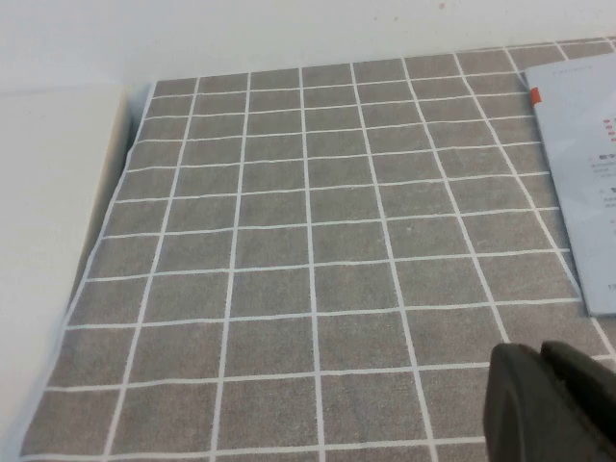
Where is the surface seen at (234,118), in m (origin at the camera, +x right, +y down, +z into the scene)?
(-0.064, -0.111, 0.534)

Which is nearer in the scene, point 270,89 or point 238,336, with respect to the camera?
point 238,336

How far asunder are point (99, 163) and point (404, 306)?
0.959ft

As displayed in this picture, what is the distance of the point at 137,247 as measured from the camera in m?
0.401

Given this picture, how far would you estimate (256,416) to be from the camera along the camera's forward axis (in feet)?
0.961

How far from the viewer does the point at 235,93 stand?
573 mm

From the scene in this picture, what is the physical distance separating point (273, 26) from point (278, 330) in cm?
35.3

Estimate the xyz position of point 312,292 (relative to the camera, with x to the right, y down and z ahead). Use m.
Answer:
(0.005, 0.032, 0.356)

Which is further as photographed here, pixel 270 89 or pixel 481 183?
pixel 270 89

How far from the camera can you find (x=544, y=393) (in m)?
0.089

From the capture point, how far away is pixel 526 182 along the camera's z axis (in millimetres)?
428

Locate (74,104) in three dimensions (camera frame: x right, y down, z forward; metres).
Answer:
(-0.226, -0.133, 0.576)

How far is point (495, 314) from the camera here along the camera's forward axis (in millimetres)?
333

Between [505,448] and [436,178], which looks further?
[436,178]

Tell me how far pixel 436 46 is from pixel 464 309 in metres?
0.358

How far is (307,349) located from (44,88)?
43.8 cm

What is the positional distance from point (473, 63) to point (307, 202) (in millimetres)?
274

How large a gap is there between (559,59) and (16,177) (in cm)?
51.2

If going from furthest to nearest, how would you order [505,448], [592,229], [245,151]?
[245,151] → [592,229] → [505,448]

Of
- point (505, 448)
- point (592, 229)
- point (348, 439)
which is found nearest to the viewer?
point (505, 448)

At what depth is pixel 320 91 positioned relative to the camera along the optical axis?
1.845 feet

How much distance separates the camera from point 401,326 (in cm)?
33.0

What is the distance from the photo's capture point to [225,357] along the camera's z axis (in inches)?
12.70
